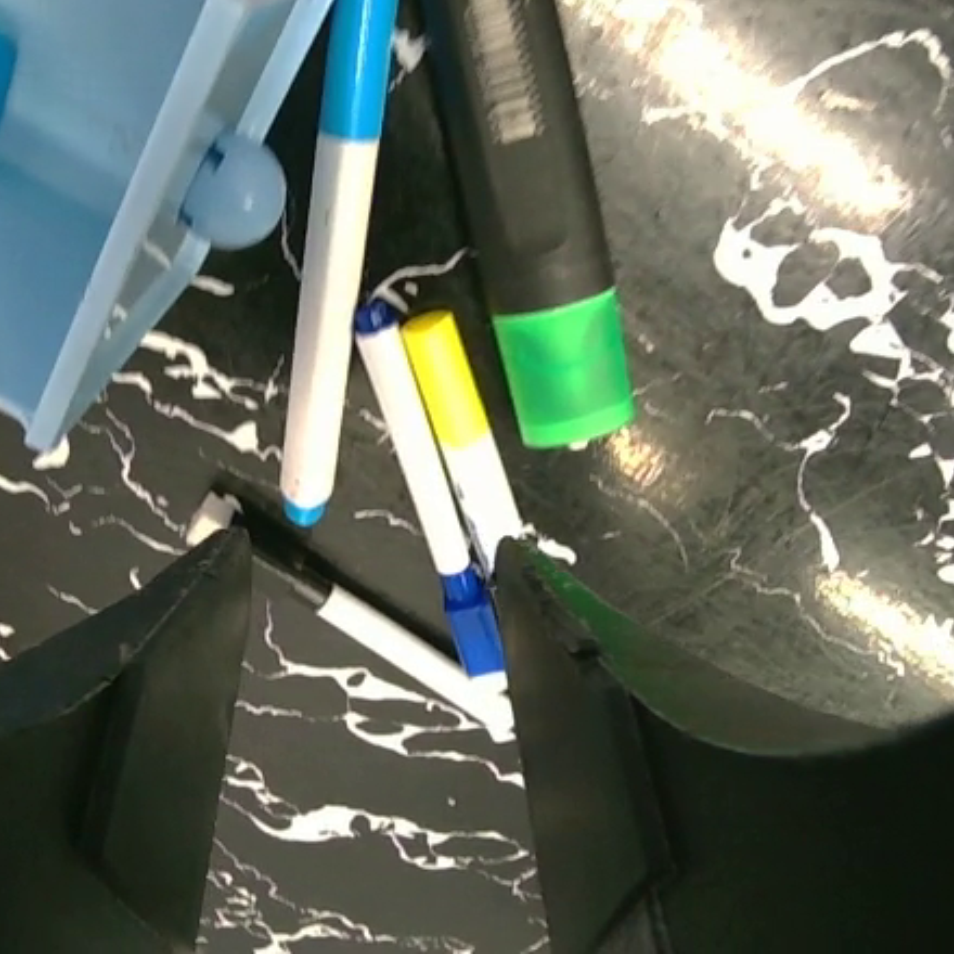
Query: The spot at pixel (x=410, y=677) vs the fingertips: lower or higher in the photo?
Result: Lower
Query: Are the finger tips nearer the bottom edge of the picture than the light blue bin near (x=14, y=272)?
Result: Yes
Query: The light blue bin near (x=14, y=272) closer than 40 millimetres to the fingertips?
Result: No
